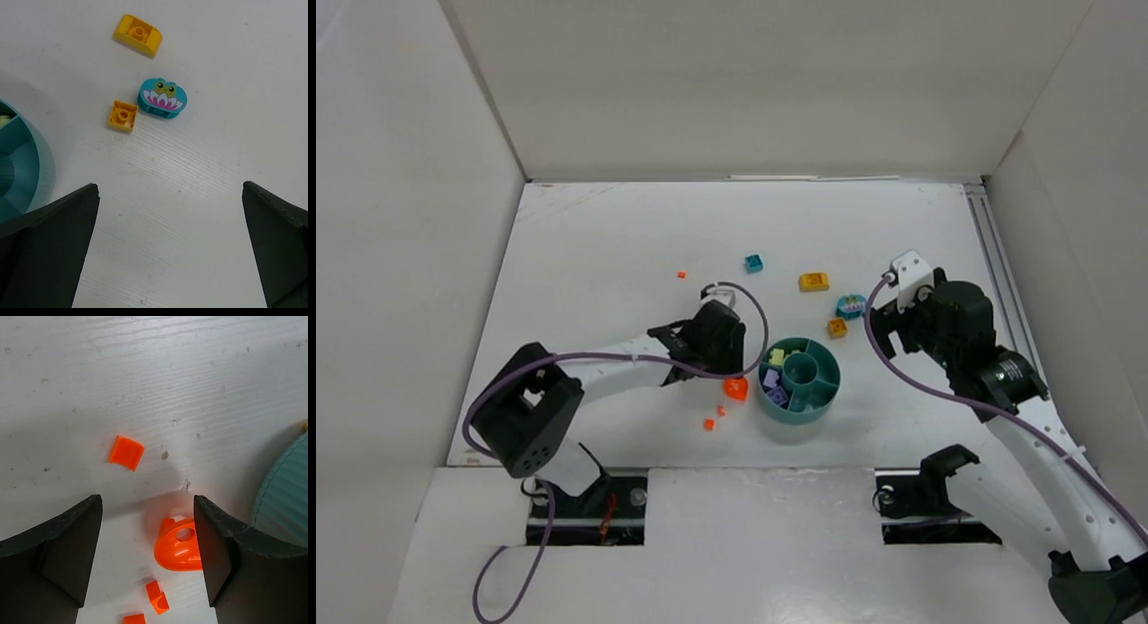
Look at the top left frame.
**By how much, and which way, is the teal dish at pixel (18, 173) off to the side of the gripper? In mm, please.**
Just about 178 millimetres left.

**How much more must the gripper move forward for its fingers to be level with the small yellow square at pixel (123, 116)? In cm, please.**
Roughly 17.0 centimetres ahead of the tips.

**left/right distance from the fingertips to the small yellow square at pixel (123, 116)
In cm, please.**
Best guess: 6.6 centimetres left.

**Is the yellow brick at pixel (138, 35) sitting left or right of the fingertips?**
Easy: left.

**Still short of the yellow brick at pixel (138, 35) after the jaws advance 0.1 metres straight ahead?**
yes

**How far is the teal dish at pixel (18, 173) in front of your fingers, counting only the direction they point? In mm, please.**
Roughly 89 millimetres ahead of the tips.

